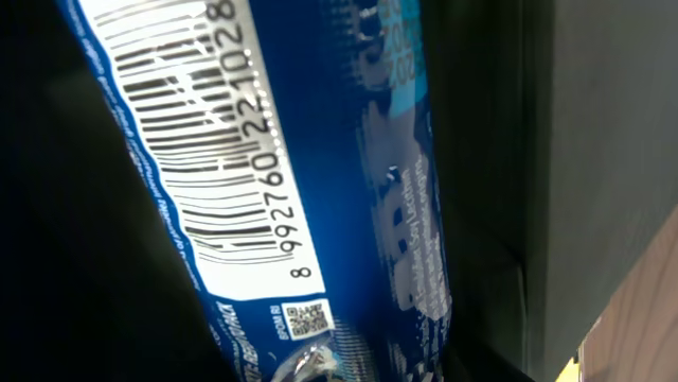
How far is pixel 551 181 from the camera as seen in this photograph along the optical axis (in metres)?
0.100

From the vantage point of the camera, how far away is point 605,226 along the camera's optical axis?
141mm

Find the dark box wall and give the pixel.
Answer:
(487, 159)

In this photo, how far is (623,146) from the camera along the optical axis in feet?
0.432

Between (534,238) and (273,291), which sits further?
(534,238)

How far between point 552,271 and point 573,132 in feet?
0.156

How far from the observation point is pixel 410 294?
0.206 feet

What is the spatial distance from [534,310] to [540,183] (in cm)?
4.9

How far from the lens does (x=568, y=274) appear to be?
0.126 meters

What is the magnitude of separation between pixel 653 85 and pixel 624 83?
1.39 inches

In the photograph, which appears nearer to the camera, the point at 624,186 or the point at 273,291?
the point at 273,291

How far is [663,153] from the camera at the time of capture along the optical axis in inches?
6.74

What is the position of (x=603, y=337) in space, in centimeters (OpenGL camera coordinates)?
(21.3, -11.9, -27.6)

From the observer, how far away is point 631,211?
0.529 ft

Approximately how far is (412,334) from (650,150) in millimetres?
164

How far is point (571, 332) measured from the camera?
14.4cm

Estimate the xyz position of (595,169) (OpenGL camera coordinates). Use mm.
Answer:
(89, 8, -119)

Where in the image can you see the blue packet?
[319, 159]

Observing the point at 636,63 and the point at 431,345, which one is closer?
the point at 431,345
